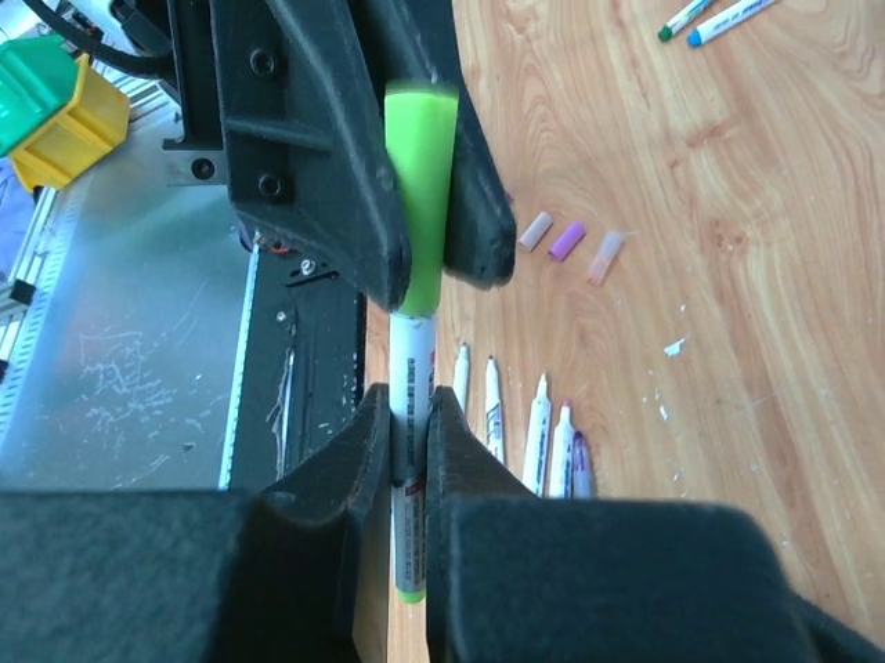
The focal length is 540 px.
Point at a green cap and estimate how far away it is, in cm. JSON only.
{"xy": [419, 113], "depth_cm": 8.9}
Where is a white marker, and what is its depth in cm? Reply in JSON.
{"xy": [539, 420], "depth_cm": 34.4}
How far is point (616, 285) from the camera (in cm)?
37.0
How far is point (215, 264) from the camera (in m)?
0.57
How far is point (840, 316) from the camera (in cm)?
30.4
